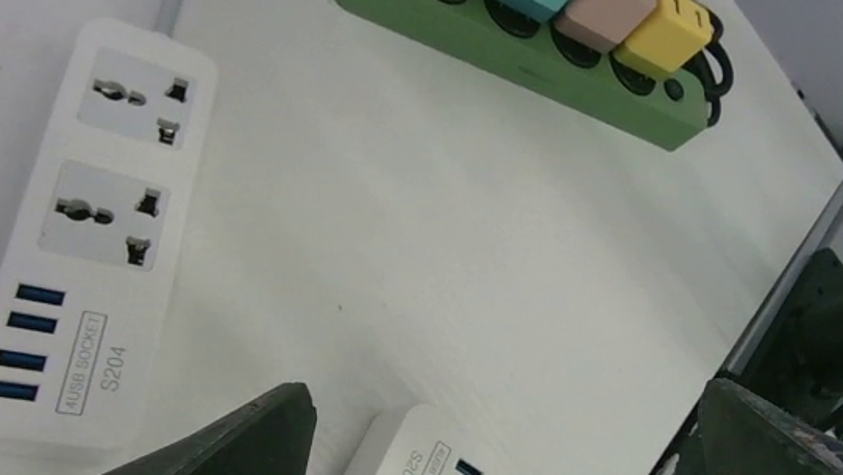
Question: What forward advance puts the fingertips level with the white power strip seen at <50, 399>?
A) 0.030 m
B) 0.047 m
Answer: A

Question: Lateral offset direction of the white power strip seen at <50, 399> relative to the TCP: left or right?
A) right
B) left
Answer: B

